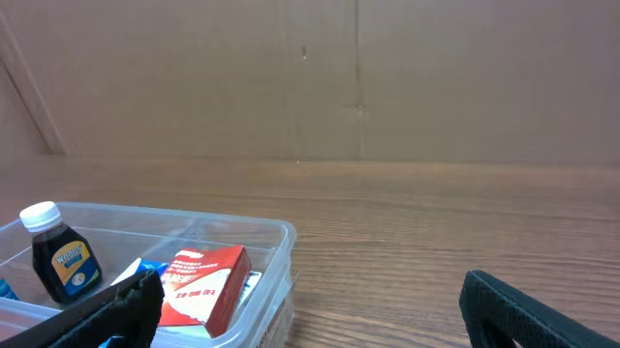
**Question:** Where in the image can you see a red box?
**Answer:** x=201, y=283

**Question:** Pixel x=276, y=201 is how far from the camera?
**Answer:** 530 millimeters

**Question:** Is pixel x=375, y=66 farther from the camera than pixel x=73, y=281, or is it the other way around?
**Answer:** pixel x=375, y=66

